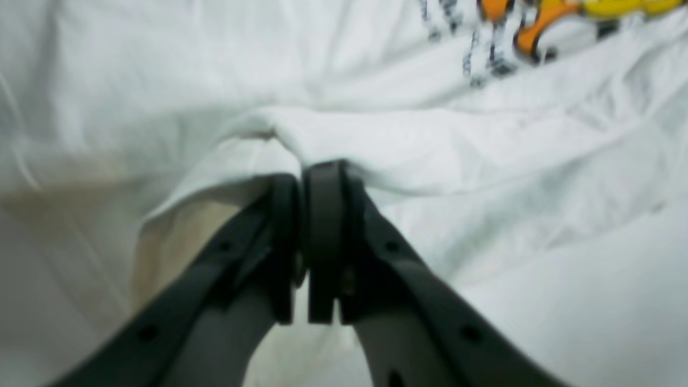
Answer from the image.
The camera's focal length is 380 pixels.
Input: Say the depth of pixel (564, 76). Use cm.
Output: About 24.7 centimetres from the camera.
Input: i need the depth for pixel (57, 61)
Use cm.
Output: Around 19.0 centimetres.
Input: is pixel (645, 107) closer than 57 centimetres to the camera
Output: yes
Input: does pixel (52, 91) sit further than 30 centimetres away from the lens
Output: no
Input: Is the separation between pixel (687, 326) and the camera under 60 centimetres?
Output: yes
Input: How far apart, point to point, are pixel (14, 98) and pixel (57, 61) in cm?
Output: 3.2 centimetres or so.
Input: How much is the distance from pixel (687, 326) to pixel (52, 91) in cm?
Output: Around 42.3 centimetres, point to point.
